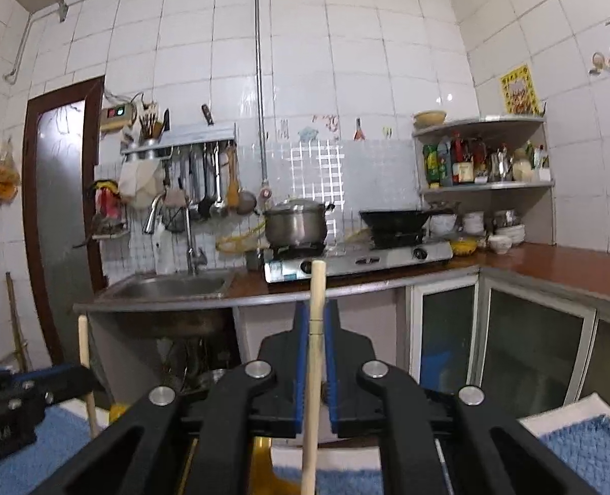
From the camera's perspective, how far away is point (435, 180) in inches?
60.42

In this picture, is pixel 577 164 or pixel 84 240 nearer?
pixel 577 164

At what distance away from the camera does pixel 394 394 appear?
0.068m

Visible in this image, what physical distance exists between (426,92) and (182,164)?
1.409 m

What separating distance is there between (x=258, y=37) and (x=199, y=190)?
0.895m

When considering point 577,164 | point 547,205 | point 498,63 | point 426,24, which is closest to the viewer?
point 577,164

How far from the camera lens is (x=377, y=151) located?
5.121 ft

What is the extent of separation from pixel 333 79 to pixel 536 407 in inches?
69.08

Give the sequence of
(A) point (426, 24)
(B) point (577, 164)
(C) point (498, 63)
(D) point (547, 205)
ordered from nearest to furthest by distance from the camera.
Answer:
(B) point (577, 164)
(D) point (547, 205)
(C) point (498, 63)
(A) point (426, 24)

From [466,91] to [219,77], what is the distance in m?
1.478

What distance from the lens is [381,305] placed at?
3.587ft

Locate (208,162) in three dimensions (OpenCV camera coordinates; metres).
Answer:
(-0.456, -0.396, 1.386)

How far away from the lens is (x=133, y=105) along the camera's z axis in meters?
1.333

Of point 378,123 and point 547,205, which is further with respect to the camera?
point 378,123

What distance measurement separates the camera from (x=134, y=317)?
3.293 feet

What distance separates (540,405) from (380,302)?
0.719 m

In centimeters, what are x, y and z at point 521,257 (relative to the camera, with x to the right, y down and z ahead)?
(87.8, 5.6, 105.6)

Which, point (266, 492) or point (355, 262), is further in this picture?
point (355, 262)

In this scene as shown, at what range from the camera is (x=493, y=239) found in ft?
4.154

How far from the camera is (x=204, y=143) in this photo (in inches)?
54.09

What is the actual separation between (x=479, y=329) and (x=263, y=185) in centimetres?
114.8

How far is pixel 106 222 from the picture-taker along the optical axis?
1.284 m

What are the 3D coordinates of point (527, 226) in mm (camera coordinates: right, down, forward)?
(1183, -92, 1357)
